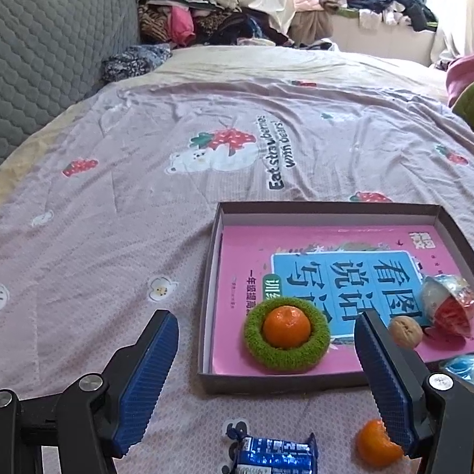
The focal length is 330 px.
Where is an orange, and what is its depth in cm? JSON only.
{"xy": [286, 326], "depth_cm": 26.8}
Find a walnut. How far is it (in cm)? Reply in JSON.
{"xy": [405, 332], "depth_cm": 26.4}
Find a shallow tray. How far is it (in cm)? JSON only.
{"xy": [210, 291], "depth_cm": 31.5}
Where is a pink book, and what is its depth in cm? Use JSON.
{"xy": [248, 259], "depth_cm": 36.7}
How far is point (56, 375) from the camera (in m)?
0.23
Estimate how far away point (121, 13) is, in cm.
111.7
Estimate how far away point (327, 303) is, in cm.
32.2
